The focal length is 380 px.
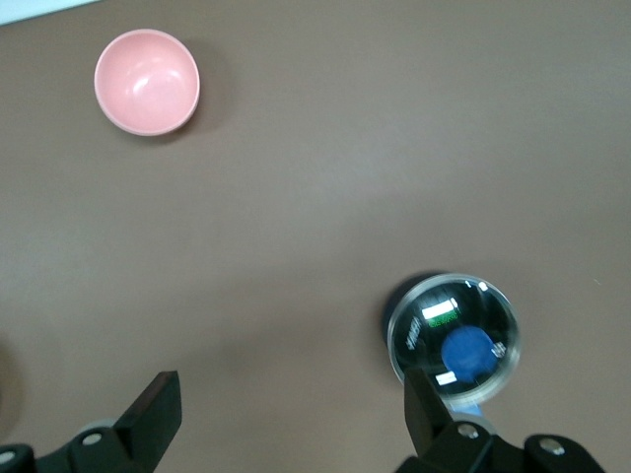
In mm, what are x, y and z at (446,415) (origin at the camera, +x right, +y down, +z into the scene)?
(39, 54, 115)

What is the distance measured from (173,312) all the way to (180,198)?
0.570 feet

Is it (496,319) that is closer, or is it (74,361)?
(496,319)

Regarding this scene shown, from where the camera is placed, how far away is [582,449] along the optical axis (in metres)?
0.10

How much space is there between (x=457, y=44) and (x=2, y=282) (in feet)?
2.53

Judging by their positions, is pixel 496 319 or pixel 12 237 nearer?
pixel 496 319

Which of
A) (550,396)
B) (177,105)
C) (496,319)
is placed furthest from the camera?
(550,396)

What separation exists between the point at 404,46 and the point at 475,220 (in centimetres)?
27.8

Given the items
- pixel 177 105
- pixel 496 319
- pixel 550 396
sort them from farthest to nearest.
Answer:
pixel 550 396 → pixel 177 105 → pixel 496 319

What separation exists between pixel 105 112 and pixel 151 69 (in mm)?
95

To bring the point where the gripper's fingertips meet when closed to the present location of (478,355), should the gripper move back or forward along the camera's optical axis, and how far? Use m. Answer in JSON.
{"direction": "forward", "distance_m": 0.330}

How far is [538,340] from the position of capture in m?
0.59

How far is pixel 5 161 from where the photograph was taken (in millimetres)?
563

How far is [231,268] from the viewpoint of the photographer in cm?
57.4

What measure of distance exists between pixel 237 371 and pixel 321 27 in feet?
1.74

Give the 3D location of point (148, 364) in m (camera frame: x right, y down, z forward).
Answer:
(-0.261, 0.194, 0.583)

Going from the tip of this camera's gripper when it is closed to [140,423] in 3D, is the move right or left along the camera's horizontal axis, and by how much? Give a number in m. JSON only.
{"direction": "left", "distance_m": 0.044}

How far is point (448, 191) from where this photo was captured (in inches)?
22.50

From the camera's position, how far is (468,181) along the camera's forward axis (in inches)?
22.48

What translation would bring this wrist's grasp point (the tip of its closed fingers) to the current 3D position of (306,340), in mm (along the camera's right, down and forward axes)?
(-7, 96, 418)

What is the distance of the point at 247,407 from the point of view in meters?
0.59

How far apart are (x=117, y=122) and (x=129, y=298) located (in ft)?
0.84

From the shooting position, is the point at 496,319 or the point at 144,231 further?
the point at 144,231

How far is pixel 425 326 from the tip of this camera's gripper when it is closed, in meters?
0.37

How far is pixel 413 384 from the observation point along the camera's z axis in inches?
5.30

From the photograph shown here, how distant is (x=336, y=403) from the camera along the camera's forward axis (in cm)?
58.9

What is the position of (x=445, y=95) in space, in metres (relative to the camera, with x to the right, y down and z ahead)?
(0.189, -0.212, 0.563)
